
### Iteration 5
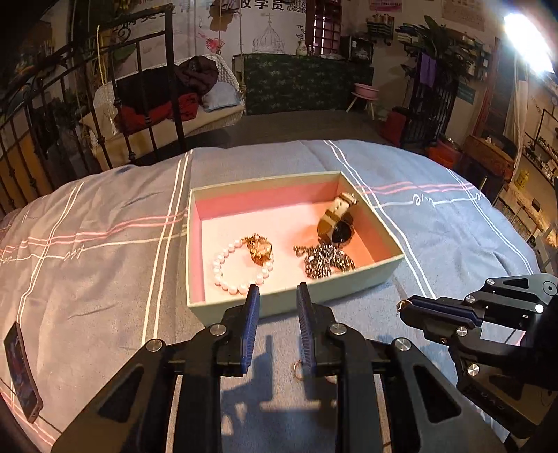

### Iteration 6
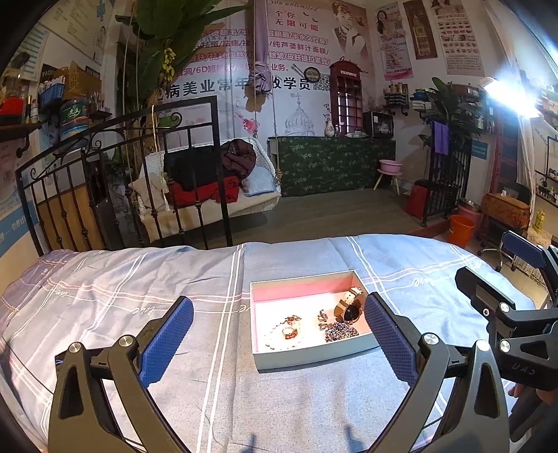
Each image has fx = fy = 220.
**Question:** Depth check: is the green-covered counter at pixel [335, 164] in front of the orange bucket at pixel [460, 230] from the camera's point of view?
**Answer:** Nope

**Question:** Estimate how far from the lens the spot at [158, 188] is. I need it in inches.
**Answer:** 57.9

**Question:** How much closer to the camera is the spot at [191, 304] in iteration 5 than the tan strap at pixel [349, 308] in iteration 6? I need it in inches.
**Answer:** 8.2

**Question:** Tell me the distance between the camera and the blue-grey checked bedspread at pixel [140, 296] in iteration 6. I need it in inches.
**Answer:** 16.2

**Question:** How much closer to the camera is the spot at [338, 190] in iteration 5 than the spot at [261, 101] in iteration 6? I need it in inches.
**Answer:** 82.8

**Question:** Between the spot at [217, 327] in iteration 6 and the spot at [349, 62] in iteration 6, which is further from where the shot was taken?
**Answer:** spot at [349, 62] in iteration 6

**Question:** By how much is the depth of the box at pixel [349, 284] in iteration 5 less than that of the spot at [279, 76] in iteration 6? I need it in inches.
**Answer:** 83.8

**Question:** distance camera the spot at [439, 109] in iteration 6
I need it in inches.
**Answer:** 65.4

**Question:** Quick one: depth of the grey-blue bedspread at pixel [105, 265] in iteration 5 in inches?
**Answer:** 8.8

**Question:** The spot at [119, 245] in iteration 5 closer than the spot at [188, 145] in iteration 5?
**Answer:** Yep

